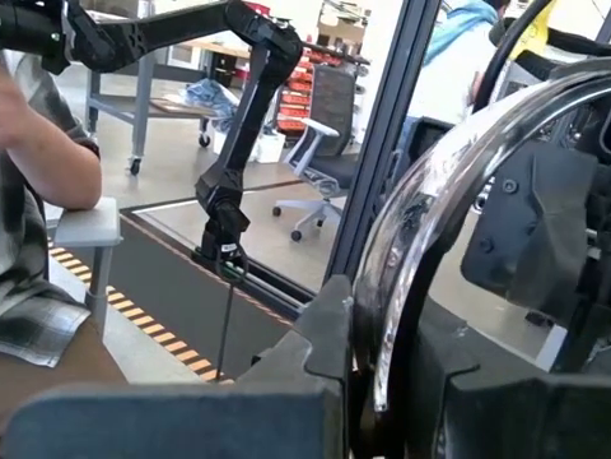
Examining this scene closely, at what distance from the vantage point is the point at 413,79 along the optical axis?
1.585 feet

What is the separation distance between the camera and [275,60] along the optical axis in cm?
62.1

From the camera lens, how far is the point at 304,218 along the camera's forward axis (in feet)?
9.587

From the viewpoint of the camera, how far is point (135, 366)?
1425 millimetres

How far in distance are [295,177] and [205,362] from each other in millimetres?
2674

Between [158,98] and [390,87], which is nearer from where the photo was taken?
[390,87]

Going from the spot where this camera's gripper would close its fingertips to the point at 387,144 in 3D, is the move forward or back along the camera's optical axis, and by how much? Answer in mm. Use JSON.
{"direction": "forward", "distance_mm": 405}

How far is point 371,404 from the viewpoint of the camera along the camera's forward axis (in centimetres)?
7.8

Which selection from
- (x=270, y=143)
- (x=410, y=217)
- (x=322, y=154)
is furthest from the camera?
(x=270, y=143)

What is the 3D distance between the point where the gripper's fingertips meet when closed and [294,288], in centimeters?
59.9

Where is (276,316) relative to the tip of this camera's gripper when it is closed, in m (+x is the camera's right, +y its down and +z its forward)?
(-0.059, 0.120, 0.550)

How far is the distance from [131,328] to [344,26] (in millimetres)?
3217

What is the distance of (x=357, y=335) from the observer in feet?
0.283

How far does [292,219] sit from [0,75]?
103.40 inches

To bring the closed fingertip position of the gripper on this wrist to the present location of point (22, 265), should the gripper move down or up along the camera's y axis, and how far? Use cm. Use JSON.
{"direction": "down", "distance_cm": 4.0}

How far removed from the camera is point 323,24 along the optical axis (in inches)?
146.01

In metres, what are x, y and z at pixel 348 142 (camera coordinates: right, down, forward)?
(0.287, -0.582, 2.747)

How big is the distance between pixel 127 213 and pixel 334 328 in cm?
262.8

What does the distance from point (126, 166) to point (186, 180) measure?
444 millimetres

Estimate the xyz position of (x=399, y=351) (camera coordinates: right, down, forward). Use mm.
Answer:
(18, 23, 77)

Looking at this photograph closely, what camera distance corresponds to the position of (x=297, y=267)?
2420 millimetres

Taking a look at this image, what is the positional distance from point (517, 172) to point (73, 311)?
0.688m

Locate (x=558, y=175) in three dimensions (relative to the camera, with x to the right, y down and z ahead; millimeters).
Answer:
(91, -19, 144)

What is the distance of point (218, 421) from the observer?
0.036 m

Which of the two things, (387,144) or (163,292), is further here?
(163,292)

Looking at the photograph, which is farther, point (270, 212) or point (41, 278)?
point (270, 212)

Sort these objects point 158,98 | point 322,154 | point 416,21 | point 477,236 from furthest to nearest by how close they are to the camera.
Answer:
point 158,98
point 322,154
point 416,21
point 477,236
